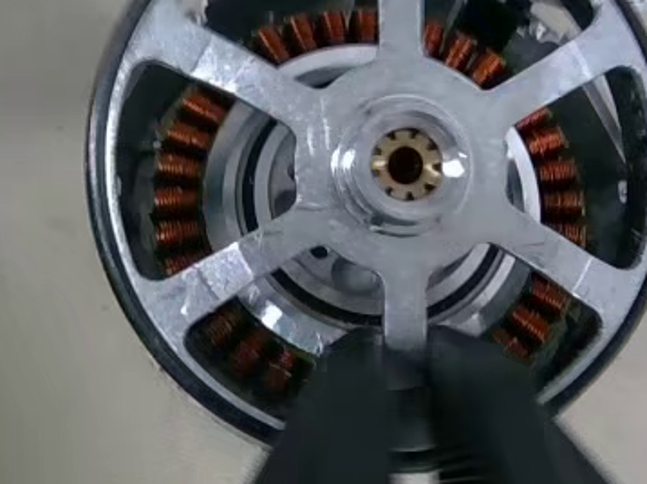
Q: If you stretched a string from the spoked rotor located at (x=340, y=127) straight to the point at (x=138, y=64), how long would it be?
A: 2.7 centimetres.
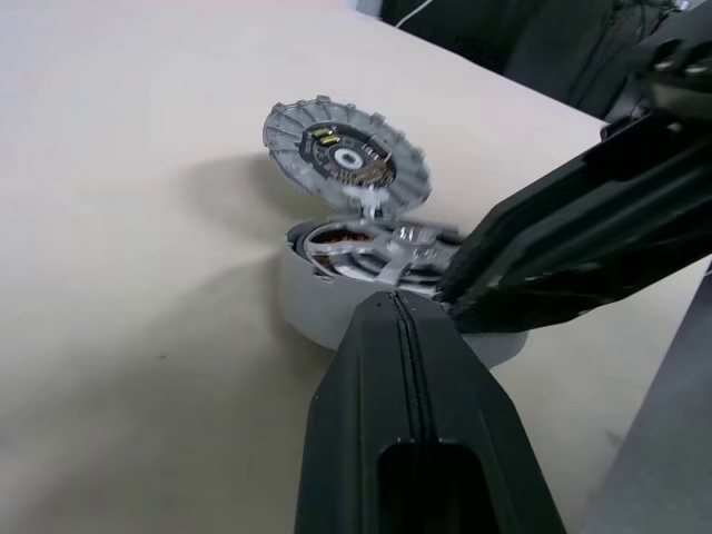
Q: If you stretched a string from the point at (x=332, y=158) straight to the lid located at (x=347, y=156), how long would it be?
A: 1.0 centimetres.
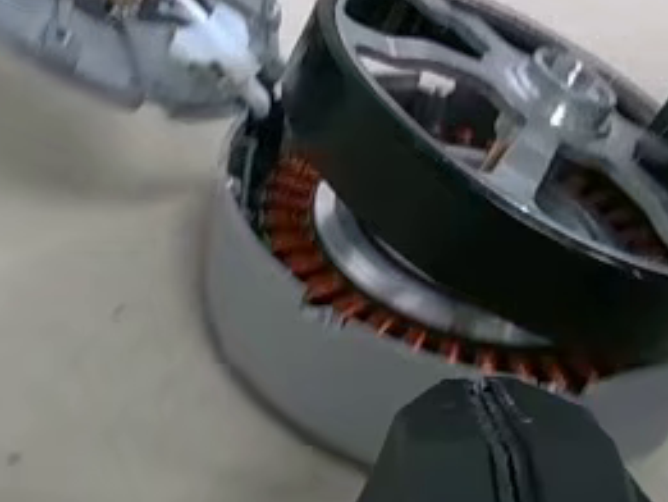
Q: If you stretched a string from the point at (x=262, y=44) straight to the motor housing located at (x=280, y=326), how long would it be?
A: 6.6 centimetres.
